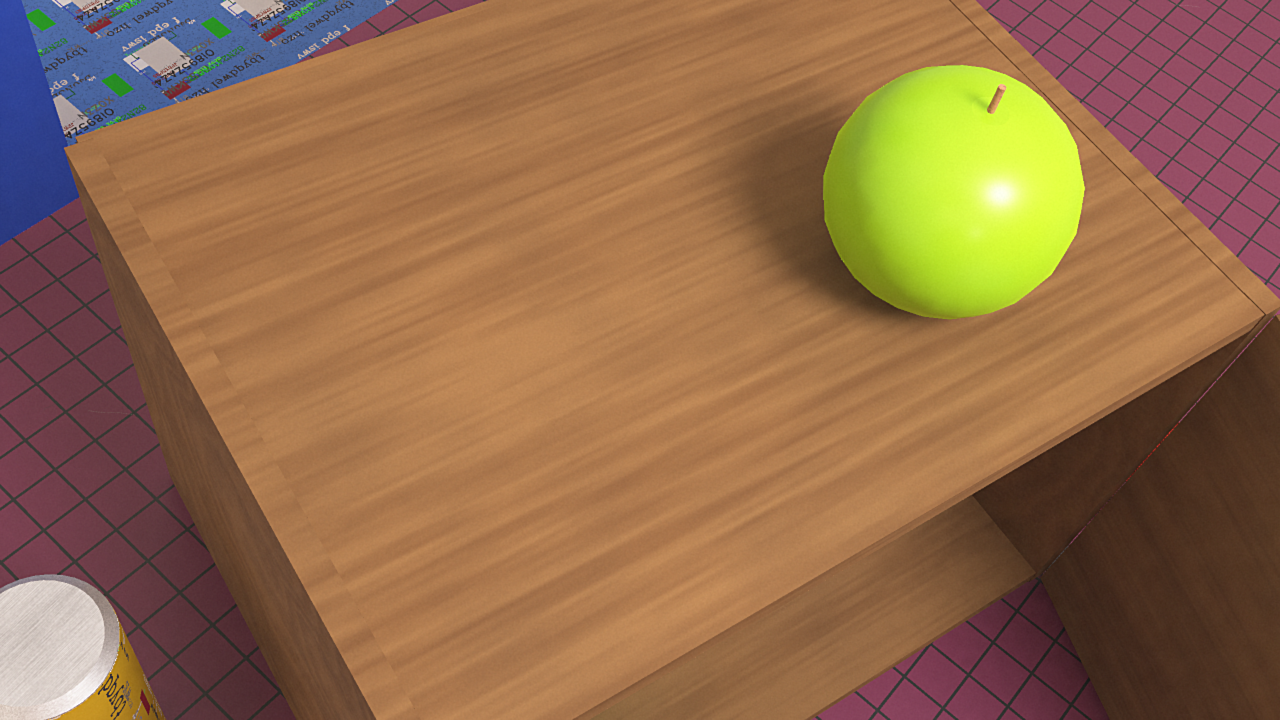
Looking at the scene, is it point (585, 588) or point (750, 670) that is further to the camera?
point (750, 670)

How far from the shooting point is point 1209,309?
482 mm

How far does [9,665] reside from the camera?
0.452 metres

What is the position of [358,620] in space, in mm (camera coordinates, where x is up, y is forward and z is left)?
(-72, 377, 78)

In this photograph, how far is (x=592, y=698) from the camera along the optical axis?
1.226 ft

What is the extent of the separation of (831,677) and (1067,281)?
9.13 inches

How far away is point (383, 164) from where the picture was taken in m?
0.469

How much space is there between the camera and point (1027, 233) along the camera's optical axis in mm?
409

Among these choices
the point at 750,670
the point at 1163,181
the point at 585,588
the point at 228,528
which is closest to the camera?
the point at 585,588

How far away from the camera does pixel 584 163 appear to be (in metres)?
0.481

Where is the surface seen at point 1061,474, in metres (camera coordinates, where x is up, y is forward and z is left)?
(-0.052, 0.617, -0.192)

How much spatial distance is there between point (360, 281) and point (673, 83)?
14.6 centimetres

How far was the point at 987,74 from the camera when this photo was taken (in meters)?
0.427

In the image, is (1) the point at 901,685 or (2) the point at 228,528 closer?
(2) the point at 228,528

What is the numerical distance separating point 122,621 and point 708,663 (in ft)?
0.860

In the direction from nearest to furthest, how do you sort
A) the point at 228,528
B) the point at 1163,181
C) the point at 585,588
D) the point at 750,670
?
the point at 585,588, the point at 228,528, the point at 750,670, the point at 1163,181

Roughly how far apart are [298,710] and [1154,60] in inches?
26.94

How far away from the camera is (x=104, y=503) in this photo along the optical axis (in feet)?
2.073

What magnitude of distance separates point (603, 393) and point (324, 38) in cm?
174.0

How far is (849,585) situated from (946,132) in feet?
0.976

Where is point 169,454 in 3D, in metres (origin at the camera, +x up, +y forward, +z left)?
(-0.041, 0.594, 0.206)

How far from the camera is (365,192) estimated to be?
0.461m

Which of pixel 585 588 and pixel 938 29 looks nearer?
pixel 585 588
